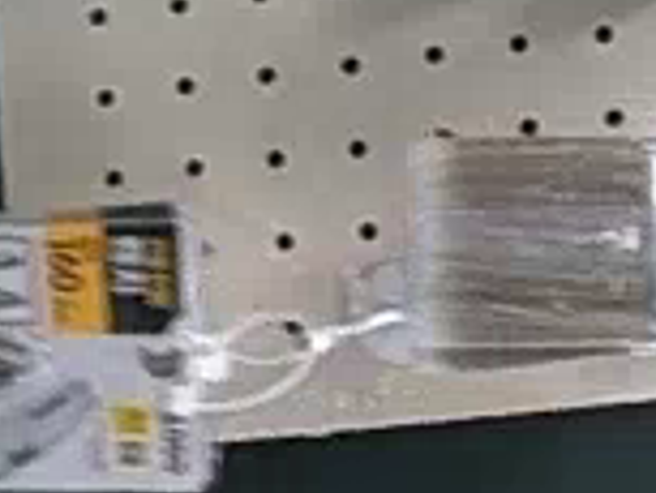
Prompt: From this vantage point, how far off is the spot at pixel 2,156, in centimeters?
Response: 34.2 cm

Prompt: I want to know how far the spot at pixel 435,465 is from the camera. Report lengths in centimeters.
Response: 34.0 cm

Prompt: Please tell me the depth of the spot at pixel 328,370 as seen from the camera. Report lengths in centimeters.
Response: 32.2 cm

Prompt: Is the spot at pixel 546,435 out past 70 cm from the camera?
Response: Nope

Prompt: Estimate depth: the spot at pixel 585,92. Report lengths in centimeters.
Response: 31.5 cm

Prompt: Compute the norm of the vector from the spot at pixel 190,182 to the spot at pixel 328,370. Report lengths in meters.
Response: 0.082 m

